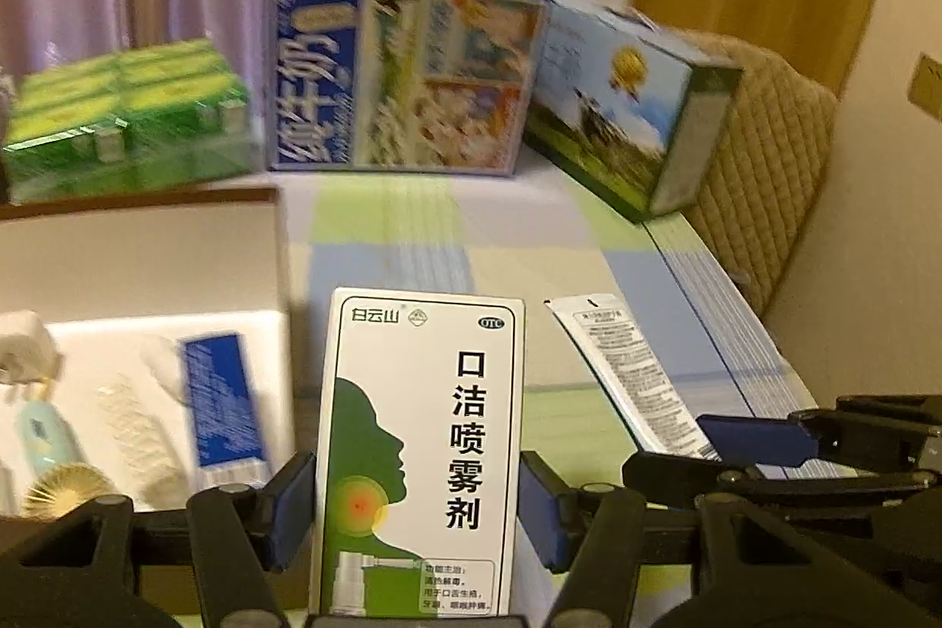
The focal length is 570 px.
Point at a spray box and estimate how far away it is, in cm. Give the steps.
Position in the image: (424, 375)
Opposite edges: (317, 450), (517, 461)
Size in pixels = sqrt((517 - 317)**2 + (461 - 450)**2) = 200 px
Real size ~ 5.3 cm
Distance = focal length * real size / size in pixels = 570 * 5.3 / 200 = 15.1 cm
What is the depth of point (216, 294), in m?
0.42
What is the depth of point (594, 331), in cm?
22.3
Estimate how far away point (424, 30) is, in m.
0.50
